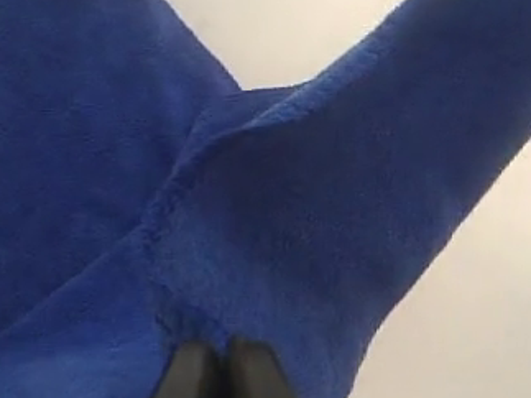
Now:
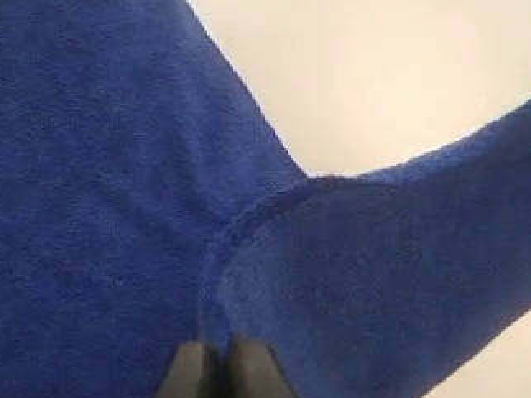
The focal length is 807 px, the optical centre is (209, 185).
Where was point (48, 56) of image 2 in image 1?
[23, 77]
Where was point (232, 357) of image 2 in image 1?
on the gripper
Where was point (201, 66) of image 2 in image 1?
[175, 58]
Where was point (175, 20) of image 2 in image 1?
[143, 13]
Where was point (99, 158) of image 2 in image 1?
[88, 174]
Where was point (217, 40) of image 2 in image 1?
[188, 23]
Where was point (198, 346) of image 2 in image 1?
on the gripper
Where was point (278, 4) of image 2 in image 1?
out of view
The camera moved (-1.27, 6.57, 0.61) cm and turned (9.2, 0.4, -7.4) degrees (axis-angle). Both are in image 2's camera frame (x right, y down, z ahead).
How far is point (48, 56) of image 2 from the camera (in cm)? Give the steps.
In image 1: (23, 77)
Lens distortion: small
Without the rotation = (23, 77) rotated by (-9.2, -0.4, 7.4) degrees = (26, 184)
Parallax in y = 184 − 56 = 128 px
Pixels from centre = 184 − 185 = -1 px
Depth = (focal length × move down − pixels from centre × move ahead) / parallax = (807 × 6.57 − (-1) × 0.61) / 128 = (5301.99 − (-0.61)) / 128 = 5302.6 / 128 = 41.4 cm
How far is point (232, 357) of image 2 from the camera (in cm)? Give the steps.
In image 1: it moves with the camera, so can't triangulate
Depth by eye ≈ 10.8 cm
